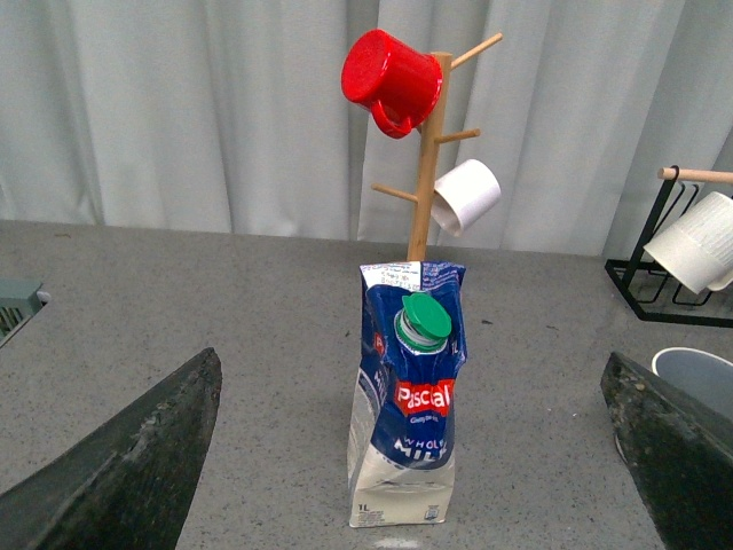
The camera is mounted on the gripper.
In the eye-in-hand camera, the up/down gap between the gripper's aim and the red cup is 0.8 inches up.
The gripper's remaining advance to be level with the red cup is 14.1 inches.
